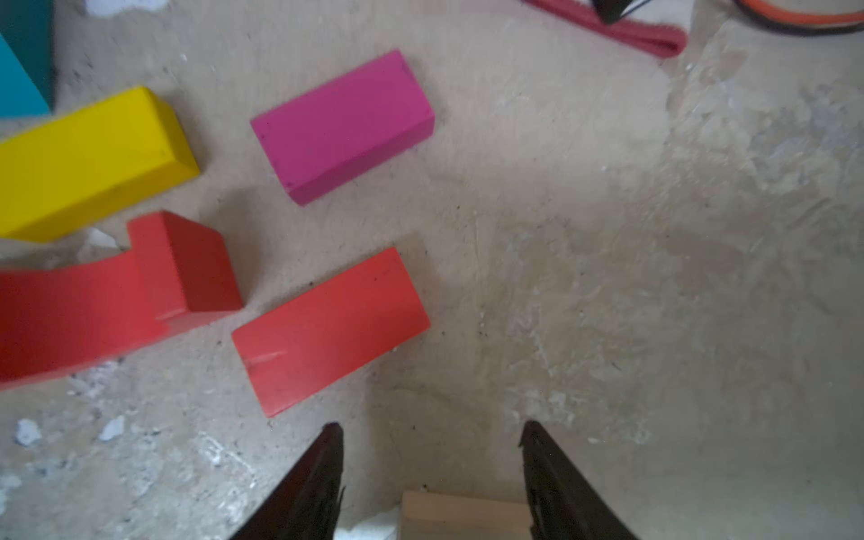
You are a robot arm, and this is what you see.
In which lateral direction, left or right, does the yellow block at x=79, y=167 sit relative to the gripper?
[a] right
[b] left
[b] left
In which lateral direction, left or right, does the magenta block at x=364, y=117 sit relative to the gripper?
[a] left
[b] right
[a] left
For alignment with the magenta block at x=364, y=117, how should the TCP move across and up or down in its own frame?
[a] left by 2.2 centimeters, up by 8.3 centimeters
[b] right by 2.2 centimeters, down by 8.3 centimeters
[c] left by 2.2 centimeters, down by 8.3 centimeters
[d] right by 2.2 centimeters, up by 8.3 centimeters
[a] left by 2.2 centimeters, up by 8.3 centimeters
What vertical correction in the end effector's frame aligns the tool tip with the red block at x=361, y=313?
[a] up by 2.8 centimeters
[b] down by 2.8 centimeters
[a] up by 2.8 centimeters
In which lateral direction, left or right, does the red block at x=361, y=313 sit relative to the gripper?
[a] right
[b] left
[b] left
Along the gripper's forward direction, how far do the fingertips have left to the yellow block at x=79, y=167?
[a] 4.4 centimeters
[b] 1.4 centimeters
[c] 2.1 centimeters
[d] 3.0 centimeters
[a] 4.4 centimeters
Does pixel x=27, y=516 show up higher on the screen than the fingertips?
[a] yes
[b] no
[b] no
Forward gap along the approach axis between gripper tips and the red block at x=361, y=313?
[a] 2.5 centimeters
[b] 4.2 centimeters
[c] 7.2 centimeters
[a] 2.5 centimeters
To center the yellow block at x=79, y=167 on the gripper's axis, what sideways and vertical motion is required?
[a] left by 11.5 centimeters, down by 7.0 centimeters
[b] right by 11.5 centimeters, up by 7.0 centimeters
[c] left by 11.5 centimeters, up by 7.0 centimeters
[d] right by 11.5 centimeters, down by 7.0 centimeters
[c] left by 11.5 centimeters, up by 7.0 centimeters
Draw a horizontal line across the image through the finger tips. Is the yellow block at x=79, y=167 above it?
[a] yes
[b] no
[a] yes
